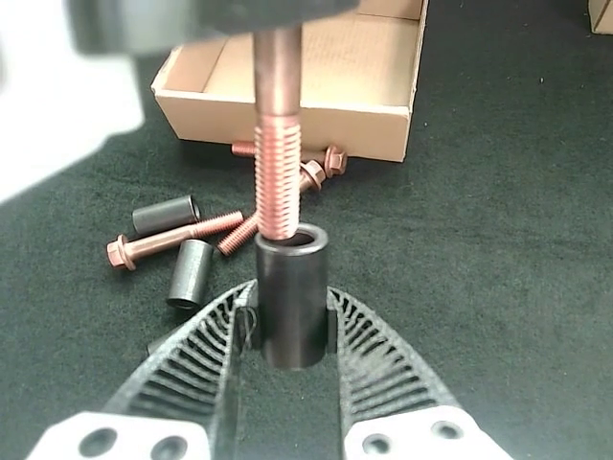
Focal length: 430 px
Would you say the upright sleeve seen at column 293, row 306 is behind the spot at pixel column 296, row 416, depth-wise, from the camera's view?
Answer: Nope.
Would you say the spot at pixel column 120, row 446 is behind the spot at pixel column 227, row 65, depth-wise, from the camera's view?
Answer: Nope.
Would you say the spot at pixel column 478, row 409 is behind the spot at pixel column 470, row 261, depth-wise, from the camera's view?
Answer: Nope.
